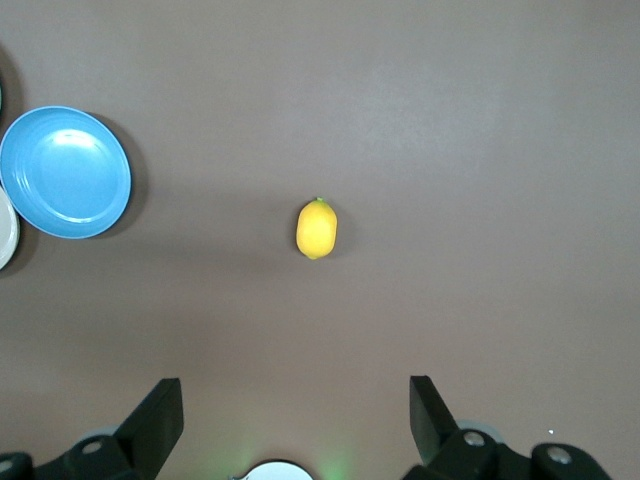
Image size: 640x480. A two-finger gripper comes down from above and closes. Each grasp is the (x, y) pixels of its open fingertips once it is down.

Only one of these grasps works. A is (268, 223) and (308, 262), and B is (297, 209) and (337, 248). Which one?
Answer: B

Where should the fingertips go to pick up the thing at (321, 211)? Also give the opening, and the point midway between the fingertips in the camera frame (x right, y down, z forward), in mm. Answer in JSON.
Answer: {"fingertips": [[291, 225], [342, 231]], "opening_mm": 78, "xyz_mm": [-8, -20, 588]}

